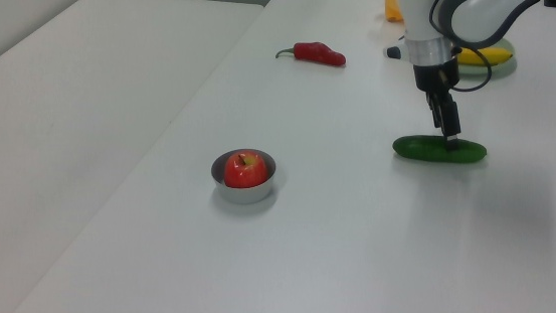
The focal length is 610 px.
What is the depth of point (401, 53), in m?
1.082
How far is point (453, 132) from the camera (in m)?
1.068
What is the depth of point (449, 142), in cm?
109.8
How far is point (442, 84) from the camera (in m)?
1.061
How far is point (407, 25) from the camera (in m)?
1.038
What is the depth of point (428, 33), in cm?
101.4
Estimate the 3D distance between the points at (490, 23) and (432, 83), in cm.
19.6
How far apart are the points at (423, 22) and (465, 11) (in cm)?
12.4
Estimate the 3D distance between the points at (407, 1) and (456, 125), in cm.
23.2
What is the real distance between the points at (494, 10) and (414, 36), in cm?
17.1
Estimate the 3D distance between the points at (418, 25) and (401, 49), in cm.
6.9
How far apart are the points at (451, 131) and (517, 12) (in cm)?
25.7
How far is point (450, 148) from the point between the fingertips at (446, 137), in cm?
5.6
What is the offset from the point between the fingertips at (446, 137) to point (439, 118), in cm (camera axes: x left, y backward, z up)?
3.2, 6.2, 3.3
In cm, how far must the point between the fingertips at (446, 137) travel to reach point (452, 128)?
8.1
